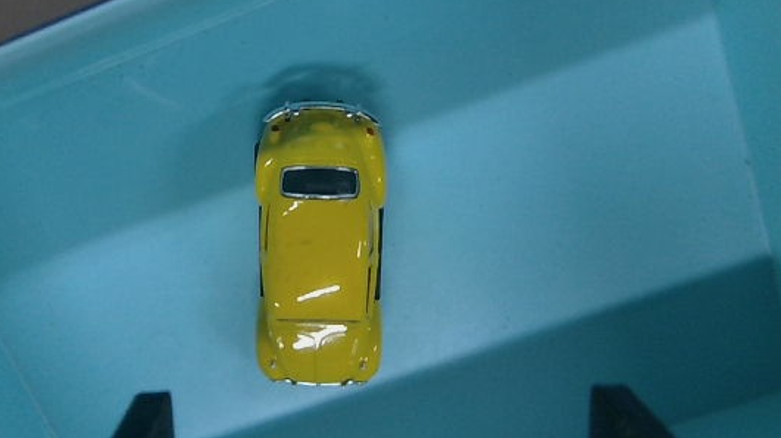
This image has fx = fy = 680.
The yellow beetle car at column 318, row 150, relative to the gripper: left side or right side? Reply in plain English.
Pretty sure it's left.
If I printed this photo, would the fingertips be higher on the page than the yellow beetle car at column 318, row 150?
No.
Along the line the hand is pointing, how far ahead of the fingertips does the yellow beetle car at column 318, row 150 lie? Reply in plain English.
6.6 cm in the pointing direction.
